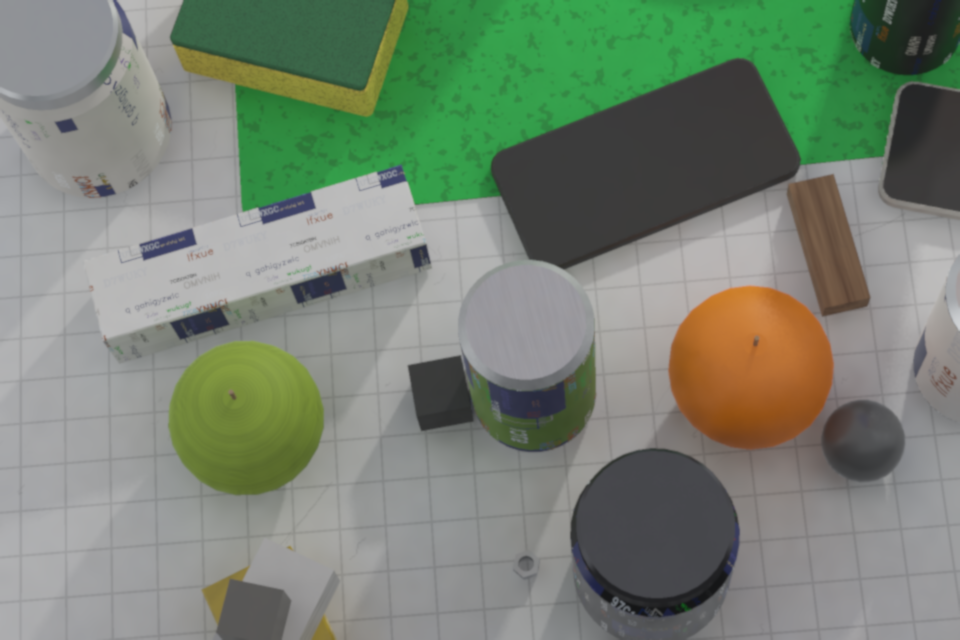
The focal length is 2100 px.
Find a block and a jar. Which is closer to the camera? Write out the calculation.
Block: at (440, 393), depth ≈ 109.2 cm
Jar: at (653, 545), depth ≈ 98.2 cm
Comparison: 98.2 < 109.2
Answer: jar
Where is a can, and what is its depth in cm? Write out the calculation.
Pixel: (529, 354)
Opposite edges: (463, 357), (594, 354)
Size in the image = √((594 - 463)² + (357 - 354)²) = 131 px
True size ≈ 6.3 cm
Distance = focal length · true size / size in the image = 2100 · 6.3 / 131 = 101.0 cm
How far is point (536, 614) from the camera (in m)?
1.081
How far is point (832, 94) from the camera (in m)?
1.163
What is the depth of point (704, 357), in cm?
104.5
